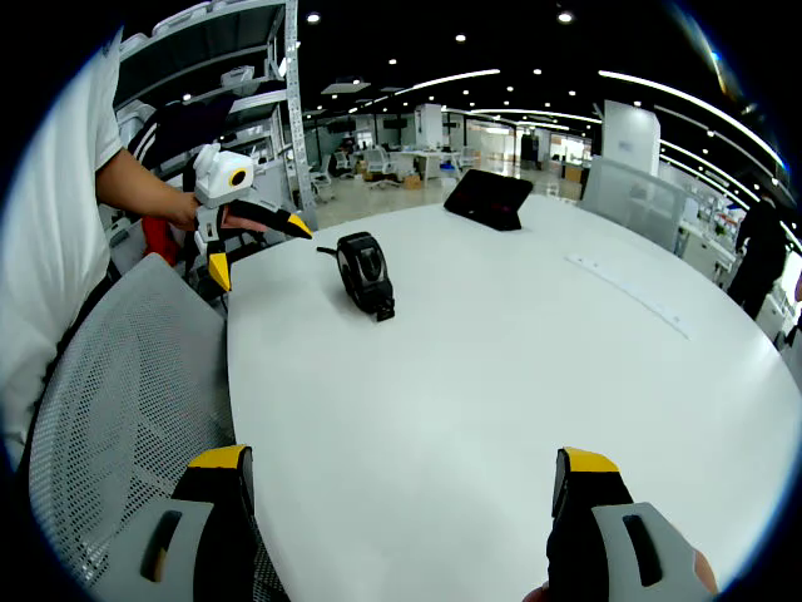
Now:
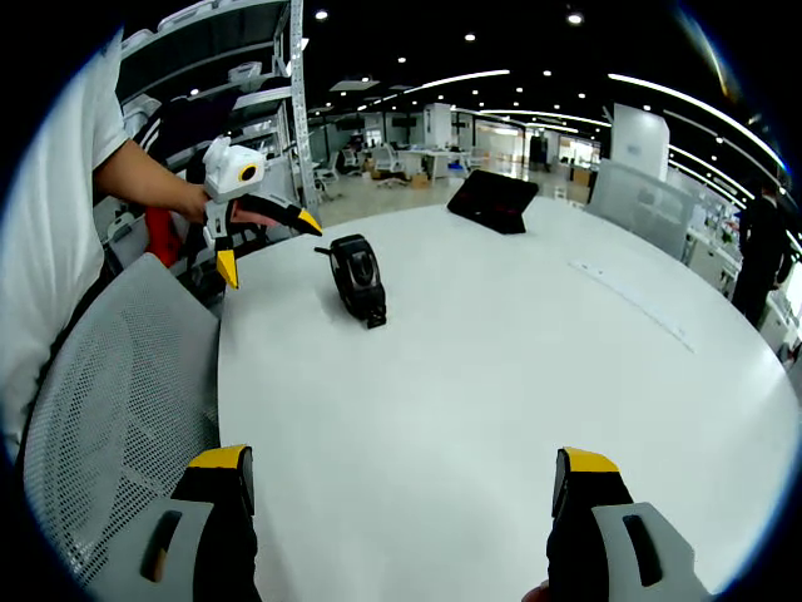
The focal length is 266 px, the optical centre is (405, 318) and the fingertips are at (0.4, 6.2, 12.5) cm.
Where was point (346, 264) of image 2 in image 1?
[355, 259]
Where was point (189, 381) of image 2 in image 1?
[199, 379]
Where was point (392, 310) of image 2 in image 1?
[399, 303]
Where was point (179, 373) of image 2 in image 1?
[188, 371]
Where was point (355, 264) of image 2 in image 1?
[364, 259]
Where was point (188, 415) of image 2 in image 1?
[198, 413]
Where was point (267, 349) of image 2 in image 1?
[274, 345]
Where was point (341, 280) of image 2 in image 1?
[349, 276]
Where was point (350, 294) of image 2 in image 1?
[358, 289]
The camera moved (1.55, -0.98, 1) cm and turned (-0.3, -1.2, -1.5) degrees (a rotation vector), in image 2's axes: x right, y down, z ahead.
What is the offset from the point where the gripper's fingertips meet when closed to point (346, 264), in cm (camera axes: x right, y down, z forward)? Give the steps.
In image 1: (355, 259)
Lens distortion: small
Corrected for the turn = (355, 259) rotated by (0.3, 1.2, 1.5) degrees = (362, 257)
Parallax in x = 362 - 346 = 16 px
Pixels from centre = 362 - 405 = -43 px
Depth = (focal length * move right - pixels from centre * move ahead) / parallax = (266 * 1.55 - (-43) * 1) / 16 = (412.3 - (-43)) / 16 = 455.3 / 16 = 28.5 cm
Right of the camera: about -6.5 cm
Down from the camera: about -6.0 cm
Offset = (right, down, depth) - fingertips = (-6.5, -6.0, 28.5) - (0.4, 6.2, 12.5) = (-6.9, -12.2, 16.0) cm
Between the fingers? no
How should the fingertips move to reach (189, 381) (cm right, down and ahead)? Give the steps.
In image 1: (199, 379)
Lens distortion: too large to triangulate
Estimated depth: about 22.0 cm
Right of the camera: about -24.3 cm
Down from the camera: about 7.1 cm
Offset = (right, down, depth) - fingertips = (-24.3, 7.1, 22.0) - (0.4, 6.2, 12.5) = (-24.7, 0.9, 9.5) cm
Between the fingers? no
